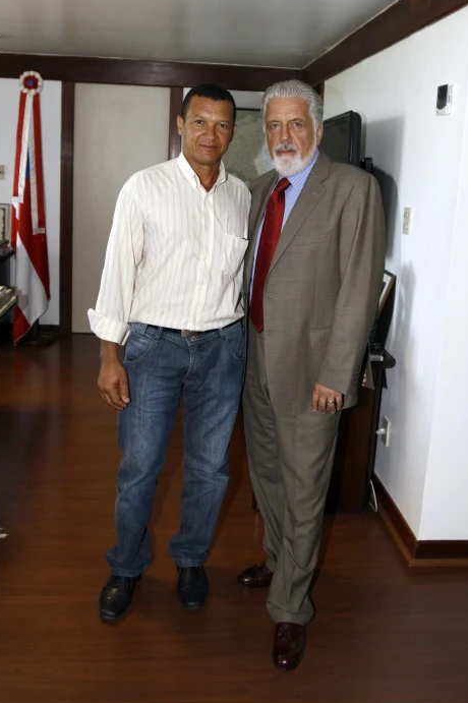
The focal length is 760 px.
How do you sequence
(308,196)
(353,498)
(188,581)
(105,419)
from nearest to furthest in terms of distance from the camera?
1. (308,196)
2. (188,581)
3. (353,498)
4. (105,419)

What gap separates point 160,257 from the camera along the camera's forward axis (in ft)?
7.29

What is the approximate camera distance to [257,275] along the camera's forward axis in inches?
90.6

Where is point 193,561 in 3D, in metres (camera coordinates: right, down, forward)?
(-0.13, 0.70, 2.57)

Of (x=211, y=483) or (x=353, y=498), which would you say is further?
(x=353, y=498)

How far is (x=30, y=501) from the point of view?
326 centimetres

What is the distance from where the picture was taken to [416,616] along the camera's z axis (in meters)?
2.54

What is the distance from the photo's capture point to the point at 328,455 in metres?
2.29

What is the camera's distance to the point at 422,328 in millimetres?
2888

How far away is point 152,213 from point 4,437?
2.20 metres

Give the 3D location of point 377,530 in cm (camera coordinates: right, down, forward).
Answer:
(60, 74, 316)

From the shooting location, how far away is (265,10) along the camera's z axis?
11.9 ft

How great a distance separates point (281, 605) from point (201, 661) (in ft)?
0.94

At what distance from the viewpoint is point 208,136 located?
217 centimetres

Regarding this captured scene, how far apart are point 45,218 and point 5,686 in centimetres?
453

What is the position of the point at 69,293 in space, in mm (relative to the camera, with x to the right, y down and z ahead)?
(-1377, -487, 6391)

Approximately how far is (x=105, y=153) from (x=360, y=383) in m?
4.28

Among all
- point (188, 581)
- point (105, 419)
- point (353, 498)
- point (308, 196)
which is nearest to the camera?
point (308, 196)

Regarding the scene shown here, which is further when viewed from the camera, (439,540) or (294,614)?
(439,540)

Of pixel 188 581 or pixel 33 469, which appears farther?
pixel 33 469

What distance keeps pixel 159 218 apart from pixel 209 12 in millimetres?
2087

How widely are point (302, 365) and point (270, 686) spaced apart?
91 centimetres

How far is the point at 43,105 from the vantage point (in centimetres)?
603
